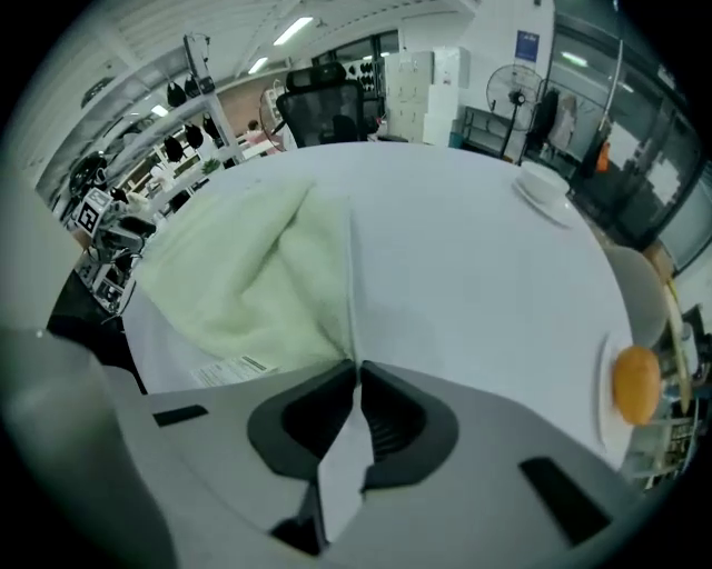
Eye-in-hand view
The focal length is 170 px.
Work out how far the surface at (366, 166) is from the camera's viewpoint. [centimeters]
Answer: I'd say 29.2 cm.
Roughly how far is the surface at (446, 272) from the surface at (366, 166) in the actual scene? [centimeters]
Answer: Close to 27.0 cm.
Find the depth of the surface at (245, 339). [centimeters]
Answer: Close to 13.8 cm.
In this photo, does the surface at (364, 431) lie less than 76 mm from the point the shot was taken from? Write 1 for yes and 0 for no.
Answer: 0
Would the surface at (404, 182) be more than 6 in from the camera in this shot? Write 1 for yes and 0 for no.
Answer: 1
